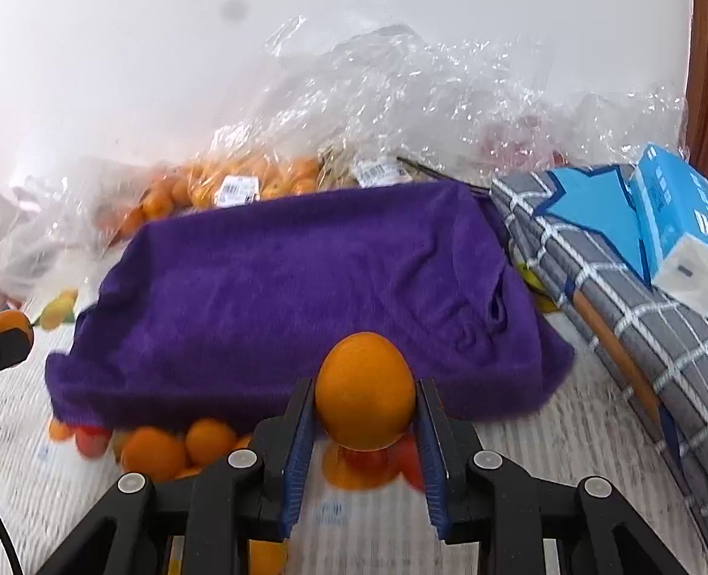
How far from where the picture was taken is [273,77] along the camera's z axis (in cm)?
39.6

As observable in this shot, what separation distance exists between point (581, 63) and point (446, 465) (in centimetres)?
50.5

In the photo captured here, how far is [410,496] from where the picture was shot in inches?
6.80

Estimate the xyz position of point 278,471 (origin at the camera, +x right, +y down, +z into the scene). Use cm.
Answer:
(-1.6, 3.9, 7.0)

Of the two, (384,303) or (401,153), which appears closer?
(384,303)

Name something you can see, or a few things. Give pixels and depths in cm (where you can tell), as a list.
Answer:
- blue tissue pack (690, 235)
- towel (298, 295): 28.8 cm

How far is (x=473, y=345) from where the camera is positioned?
228 mm

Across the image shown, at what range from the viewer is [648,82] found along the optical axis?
335mm

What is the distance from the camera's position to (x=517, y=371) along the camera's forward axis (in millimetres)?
179

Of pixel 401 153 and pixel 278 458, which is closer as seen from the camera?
pixel 278 458

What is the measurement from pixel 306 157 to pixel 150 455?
0.334 m

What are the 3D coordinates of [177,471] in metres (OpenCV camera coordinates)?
(-0.098, 0.100, 0.169)

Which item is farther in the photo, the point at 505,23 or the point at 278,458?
the point at 505,23

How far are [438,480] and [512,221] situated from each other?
10.15 inches

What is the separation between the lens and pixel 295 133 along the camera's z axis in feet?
1.315

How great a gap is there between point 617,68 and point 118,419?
0.655m

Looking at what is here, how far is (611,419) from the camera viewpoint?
17.8cm

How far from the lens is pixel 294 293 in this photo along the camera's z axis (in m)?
0.290
